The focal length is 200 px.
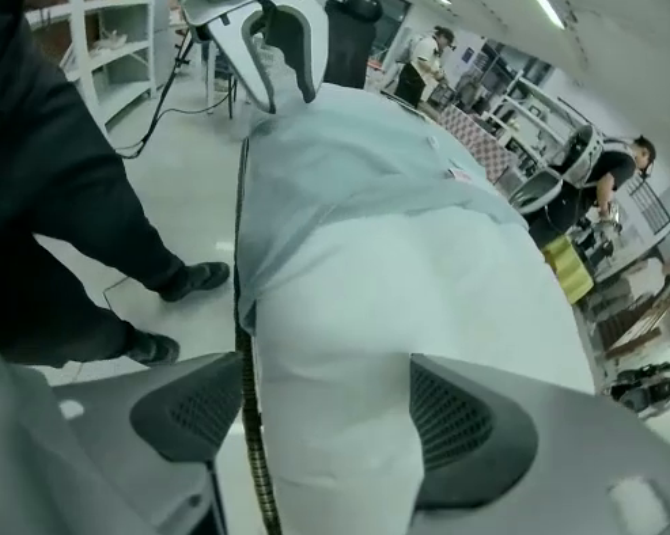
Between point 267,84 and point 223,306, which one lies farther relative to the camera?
point 223,306

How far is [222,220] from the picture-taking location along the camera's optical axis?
3.112 ft

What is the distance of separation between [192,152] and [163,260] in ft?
3.46

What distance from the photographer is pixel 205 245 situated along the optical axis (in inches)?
33.85

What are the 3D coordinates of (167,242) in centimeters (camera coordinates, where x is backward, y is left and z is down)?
(-79.3, 79.4, -11.2)

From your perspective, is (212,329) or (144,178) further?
(144,178)

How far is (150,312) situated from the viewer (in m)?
0.65

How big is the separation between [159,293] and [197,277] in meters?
0.17

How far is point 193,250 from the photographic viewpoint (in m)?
0.83

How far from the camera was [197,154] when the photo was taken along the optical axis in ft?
3.59

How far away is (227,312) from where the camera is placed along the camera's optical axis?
2.561 feet

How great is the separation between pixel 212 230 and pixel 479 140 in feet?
8.31

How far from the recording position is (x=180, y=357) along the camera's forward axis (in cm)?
63.1

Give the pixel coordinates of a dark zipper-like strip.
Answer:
[248, 383]

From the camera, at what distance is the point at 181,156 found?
1040 mm

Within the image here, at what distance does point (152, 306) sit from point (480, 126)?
3.00 m

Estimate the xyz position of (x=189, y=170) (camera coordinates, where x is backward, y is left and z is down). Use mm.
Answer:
(-1015, 902, -602)
